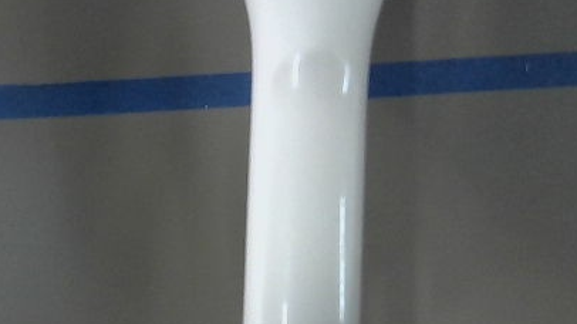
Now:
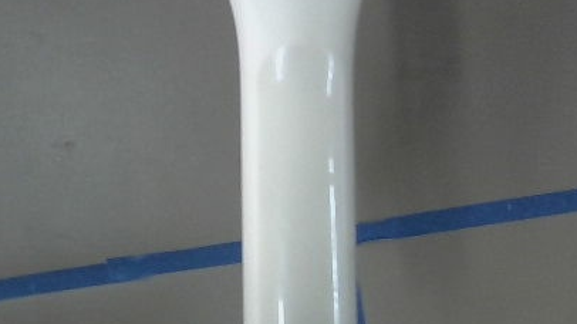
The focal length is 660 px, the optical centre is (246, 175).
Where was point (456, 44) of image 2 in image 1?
out of view
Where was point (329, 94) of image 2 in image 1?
moved
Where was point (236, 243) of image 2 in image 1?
[117, 87]
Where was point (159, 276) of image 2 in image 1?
[0, 122]
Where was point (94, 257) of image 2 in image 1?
out of view
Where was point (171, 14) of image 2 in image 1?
out of view
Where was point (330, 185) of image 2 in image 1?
moved
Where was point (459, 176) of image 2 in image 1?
[464, 12]
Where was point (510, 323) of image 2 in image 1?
[500, 234]
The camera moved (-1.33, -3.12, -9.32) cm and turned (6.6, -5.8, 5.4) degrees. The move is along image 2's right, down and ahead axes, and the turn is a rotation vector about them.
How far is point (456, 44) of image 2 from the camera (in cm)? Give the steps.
Match in image 1: out of view, so can't triangulate
Estimated depth ≈ 26.4 cm
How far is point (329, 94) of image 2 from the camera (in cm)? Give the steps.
Match in image 1: it moved, so can't triangulate
Estimated depth ≈ 13.9 cm
